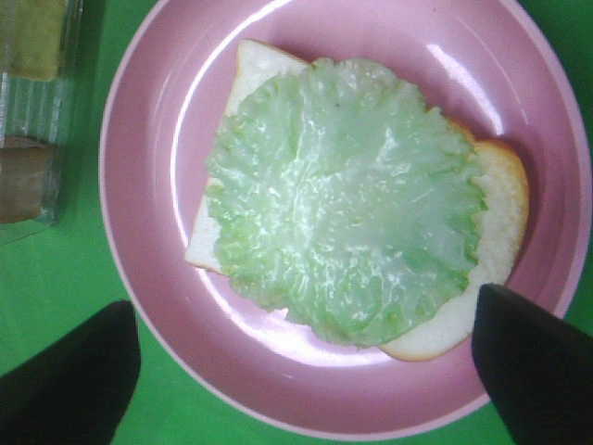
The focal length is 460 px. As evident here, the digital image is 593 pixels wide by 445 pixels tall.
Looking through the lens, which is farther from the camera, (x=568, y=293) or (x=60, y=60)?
(x=60, y=60)

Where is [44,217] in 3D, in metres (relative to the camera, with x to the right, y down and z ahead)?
(-0.152, 0.007, 0.283)

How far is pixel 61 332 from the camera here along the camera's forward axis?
0.996 feet

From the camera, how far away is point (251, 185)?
0.659 ft

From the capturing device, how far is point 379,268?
7.27 inches

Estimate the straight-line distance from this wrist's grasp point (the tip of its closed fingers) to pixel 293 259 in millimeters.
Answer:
79

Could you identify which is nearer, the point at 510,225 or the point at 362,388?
the point at 510,225

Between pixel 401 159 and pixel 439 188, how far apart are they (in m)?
0.018

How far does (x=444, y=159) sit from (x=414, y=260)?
40mm

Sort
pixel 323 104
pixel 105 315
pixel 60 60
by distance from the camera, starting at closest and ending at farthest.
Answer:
1. pixel 105 315
2. pixel 323 104
3. pixel 60 60

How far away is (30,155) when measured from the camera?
0.256 m

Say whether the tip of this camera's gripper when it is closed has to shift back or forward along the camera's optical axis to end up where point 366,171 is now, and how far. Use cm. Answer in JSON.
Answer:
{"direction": "forward", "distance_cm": 6.1}

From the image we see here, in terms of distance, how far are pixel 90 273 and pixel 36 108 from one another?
0.103m

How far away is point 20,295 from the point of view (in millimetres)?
314

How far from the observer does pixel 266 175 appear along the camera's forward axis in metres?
0.197

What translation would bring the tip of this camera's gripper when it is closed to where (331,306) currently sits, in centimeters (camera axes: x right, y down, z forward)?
(1.5, 1.2, 7.7)

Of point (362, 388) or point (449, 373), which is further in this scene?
point (362, 388)

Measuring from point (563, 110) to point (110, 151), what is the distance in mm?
188

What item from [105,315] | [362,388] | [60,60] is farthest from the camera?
[60,60]

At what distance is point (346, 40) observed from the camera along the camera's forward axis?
7.77 inches

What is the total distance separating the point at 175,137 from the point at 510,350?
7.21 inches

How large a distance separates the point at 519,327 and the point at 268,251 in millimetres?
121

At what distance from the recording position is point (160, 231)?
0.786ft

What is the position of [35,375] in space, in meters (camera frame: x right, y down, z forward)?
(-0.046, 0.030, 0.083)

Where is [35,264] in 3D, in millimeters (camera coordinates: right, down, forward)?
(-169, 38, 303)

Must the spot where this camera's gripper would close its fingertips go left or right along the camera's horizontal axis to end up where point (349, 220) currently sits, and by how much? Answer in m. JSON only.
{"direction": "right", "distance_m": 0.021}

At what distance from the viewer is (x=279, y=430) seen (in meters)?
0.252
